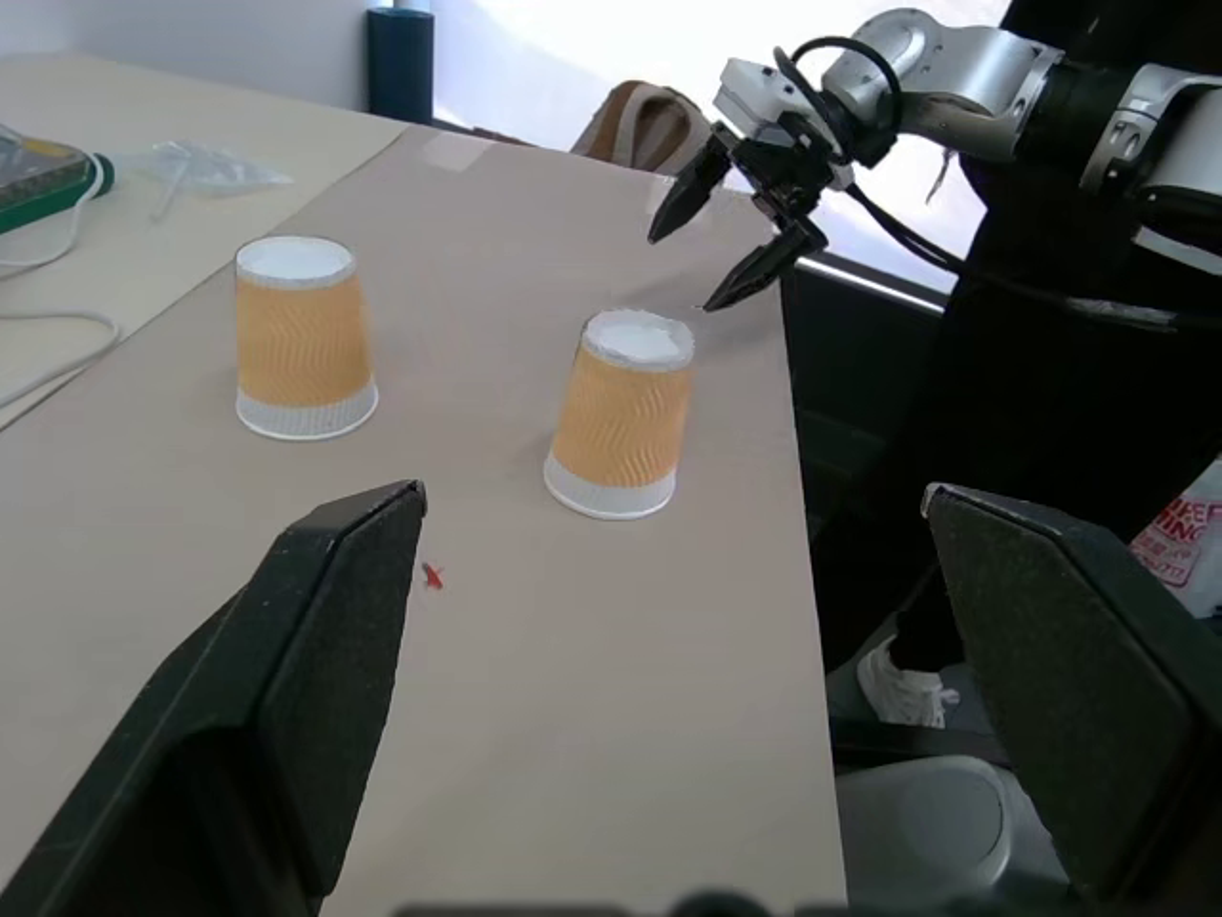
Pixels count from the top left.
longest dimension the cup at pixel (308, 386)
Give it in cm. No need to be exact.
about 10 centimetres
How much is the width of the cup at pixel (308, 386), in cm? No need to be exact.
about 6 centimetres
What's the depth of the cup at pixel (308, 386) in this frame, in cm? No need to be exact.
about 36 centimetres
